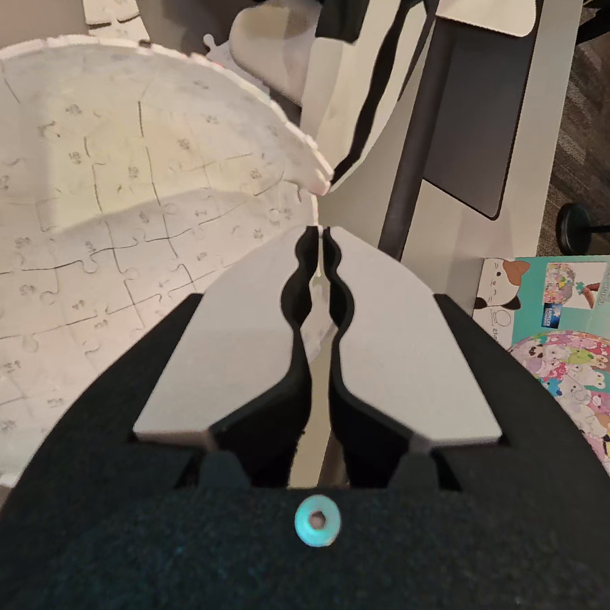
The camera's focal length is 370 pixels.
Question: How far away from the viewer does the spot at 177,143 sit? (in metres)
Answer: 0.136 metres from the camera.

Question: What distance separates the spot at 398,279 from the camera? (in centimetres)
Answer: Estimated at 9.8 centimetres.

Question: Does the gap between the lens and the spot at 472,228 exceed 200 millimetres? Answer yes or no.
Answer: Yes.

